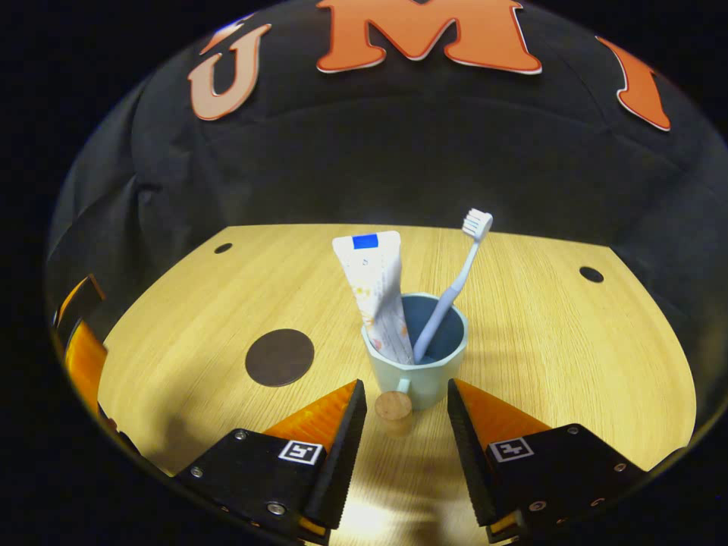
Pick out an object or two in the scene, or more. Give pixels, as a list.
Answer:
- cup (418,362)

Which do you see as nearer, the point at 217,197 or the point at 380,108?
the point at 380,108

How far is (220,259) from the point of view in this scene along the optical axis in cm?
49.7

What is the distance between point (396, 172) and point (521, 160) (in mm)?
235

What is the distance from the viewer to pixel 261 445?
2.50 inches

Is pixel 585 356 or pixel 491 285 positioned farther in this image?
pixel 491 285

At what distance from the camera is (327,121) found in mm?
408

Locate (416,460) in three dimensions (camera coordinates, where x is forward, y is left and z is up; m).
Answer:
(0.141, -0.036, -0.168)

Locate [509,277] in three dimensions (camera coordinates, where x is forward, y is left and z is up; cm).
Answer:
(33.9, -22.3, -0.2)

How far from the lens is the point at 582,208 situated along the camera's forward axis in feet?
1.095

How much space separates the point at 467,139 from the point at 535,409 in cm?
45.4

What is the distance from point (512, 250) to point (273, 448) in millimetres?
474

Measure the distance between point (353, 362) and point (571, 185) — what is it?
494 millimetres

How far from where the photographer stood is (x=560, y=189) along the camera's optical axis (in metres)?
0.334

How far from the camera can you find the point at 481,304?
0.971 ft

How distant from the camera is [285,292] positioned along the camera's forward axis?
0.363 metres

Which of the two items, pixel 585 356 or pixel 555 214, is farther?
pixel 555 214

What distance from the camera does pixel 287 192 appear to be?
55.9cm
